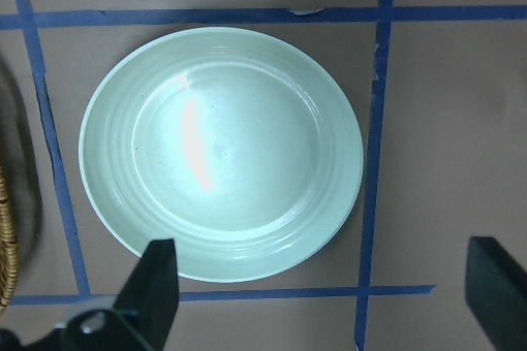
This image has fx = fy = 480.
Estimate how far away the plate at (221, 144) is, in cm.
33.1
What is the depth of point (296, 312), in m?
0.423
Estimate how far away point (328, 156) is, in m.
0.354
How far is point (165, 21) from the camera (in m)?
0.321
